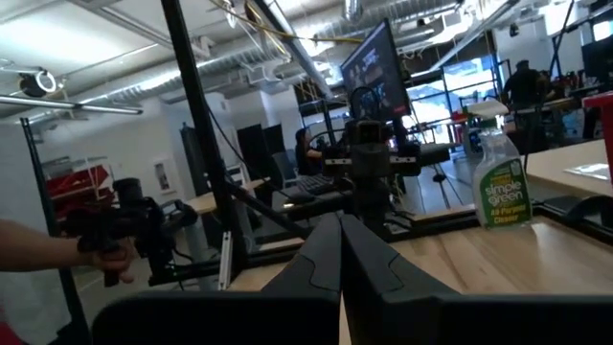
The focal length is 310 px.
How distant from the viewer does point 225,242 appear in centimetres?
78.5

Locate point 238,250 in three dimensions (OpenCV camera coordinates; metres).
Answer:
(-0.185, 0.198, 0.813)

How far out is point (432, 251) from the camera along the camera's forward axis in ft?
2.127

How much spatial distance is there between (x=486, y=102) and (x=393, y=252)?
2.337 feet

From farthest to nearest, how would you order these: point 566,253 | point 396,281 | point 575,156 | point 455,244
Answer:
point 575,156, point 455,244, point 566,253, point 396,281

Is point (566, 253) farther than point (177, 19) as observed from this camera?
No

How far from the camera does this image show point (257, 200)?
0.797 meters

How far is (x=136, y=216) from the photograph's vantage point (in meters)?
0.760

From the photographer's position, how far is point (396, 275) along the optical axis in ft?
0.212

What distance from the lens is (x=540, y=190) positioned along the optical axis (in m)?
0.829

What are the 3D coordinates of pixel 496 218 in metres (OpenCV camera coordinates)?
(0.401, 0.095, 0.662)

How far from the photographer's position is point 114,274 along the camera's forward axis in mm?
690

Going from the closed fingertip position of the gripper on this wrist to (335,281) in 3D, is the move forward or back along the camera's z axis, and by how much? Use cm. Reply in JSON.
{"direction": "back", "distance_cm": 4.7}

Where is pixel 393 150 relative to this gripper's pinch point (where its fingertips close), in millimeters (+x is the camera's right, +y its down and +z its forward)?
(156, -65, 508)

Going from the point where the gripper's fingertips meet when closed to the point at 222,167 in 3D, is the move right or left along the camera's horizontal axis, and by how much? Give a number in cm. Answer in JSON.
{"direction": "left", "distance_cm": 22.7}

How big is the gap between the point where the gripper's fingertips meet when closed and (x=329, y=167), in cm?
51.5

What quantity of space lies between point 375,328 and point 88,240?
0.789m

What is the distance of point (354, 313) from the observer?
0.081 metres

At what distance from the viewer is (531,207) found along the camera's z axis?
64.9 cm

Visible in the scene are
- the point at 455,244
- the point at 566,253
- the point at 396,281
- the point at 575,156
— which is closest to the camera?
the point at 396,281

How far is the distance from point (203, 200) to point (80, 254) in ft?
8.025

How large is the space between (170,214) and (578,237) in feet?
3.084

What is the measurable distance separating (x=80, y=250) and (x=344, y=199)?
2.619 feet

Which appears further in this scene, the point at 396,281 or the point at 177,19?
the point at 177,19

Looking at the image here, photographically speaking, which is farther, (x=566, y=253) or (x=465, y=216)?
(x=465, y=216)

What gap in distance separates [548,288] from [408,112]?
0.798m

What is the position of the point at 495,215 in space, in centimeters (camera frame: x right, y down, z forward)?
(39.8, 8.7, 66.1)
